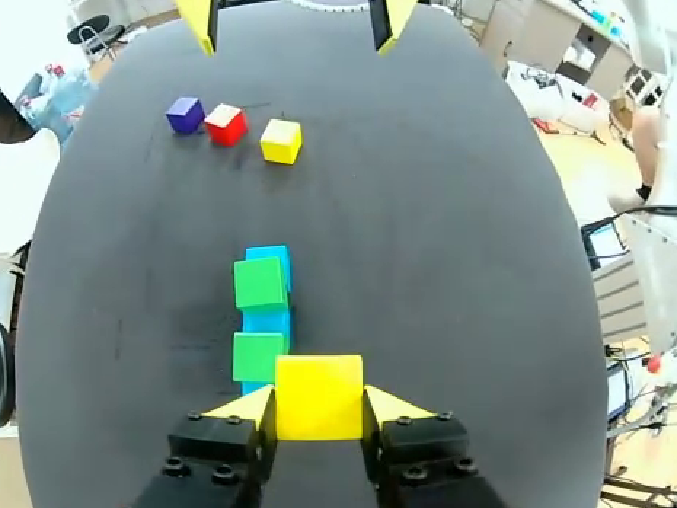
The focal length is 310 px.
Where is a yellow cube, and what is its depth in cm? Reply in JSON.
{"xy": [319, 387], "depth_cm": 10.7}
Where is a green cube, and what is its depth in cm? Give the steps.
Position in the image: (261, 288)
Edges: (257, 260), (263, 309)
Apparent size = sqrt((263 - 257)^2 + (309 - 260)^2) = 49 px
Physical size ≈ 3.2 cm
Depth = focal length * physical size / apparent size = 310 * 3.2 / 49 = 20.2 cm
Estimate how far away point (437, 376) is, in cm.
22.5
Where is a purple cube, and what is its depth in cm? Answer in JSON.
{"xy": [185, 114], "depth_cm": 27.9}
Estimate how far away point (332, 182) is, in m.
0.281
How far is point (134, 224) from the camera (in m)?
0.272
